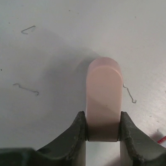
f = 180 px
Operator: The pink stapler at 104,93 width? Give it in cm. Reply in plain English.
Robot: Width-wise, the pink stapler at 104,93 comes in at 2.3 centimeters.
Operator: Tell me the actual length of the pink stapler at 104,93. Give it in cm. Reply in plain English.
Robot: From one end to the other, the pink stapler at 104,93 is roughly 5.8 centimeters.
